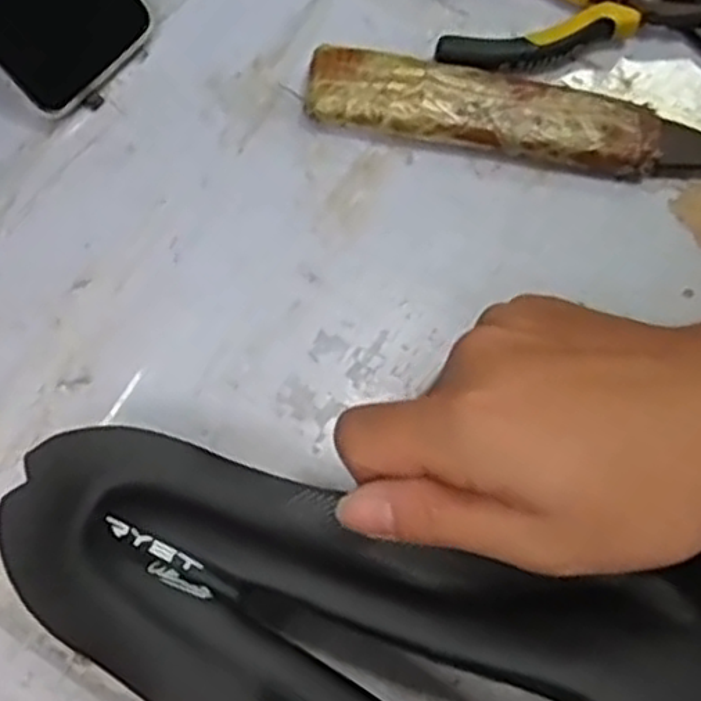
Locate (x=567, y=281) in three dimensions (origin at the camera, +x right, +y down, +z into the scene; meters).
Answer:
(0.094, -0.031, 0.403)

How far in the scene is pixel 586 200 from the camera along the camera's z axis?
0.41 metres

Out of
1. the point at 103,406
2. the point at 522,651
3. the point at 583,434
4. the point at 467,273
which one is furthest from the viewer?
the point at 467,273

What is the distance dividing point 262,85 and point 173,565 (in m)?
0.23

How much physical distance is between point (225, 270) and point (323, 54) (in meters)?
0.11

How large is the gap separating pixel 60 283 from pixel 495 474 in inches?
7.95

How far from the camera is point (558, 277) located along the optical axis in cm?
40.2

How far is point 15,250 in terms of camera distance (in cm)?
37.4

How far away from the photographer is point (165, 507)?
0.30 metres

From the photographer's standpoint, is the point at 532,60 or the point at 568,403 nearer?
the point at 568,403

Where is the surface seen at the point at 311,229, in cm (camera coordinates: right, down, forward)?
(-1.8, -5.4, 39.5)

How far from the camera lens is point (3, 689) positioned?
1.040 ft

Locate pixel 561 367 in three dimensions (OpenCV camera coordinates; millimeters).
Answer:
(63, 5, 277)

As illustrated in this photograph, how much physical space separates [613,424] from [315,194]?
0.18m

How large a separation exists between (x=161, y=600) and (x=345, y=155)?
0.694 feet

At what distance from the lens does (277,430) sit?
361 mm

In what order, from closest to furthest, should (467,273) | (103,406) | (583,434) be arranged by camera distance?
(583,434) < (103,406) < (467,273)

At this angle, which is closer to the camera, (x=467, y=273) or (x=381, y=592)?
(x=381, y=592)

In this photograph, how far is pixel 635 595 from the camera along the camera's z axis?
0.997ft

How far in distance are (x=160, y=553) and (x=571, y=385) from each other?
14.1 cm

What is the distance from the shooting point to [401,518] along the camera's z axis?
0.29m

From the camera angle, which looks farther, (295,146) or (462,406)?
(295,146)

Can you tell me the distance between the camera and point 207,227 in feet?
1.27
